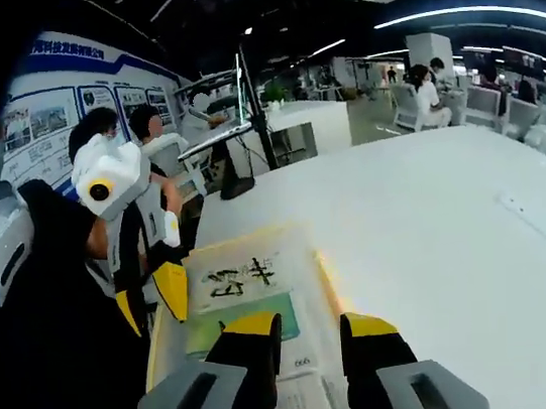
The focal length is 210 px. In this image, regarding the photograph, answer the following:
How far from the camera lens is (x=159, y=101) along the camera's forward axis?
3.10 meters

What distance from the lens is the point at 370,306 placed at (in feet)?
0.66

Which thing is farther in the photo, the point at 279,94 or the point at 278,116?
the point at 279,94

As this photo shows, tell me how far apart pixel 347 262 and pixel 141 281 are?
256 millimetres

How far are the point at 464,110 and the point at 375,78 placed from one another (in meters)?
3.31

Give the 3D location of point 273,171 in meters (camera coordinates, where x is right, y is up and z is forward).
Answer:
(-0.001, 0.098, 0.639)

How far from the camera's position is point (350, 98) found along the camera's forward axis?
15.342 ft

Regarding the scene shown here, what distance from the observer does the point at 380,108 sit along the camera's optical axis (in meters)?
3.96

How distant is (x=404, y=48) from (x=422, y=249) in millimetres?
5841

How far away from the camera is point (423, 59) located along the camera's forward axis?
294.0cm

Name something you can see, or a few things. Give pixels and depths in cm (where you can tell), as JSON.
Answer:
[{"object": "bin", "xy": [303, 252]}, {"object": "long white table", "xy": [449, 247], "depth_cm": 21.9}, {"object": "green box", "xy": [217, 312], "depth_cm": 15.8}]

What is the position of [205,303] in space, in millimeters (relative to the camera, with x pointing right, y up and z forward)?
(-63, -85, 168)

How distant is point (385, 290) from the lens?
0.690ft

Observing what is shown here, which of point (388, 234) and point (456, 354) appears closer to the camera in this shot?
point (456, 354)

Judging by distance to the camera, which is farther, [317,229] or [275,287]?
[317,229]

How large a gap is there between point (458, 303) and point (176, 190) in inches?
13.77

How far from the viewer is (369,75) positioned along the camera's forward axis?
414.9 cm

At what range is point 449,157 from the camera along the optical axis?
43.1 centimetres
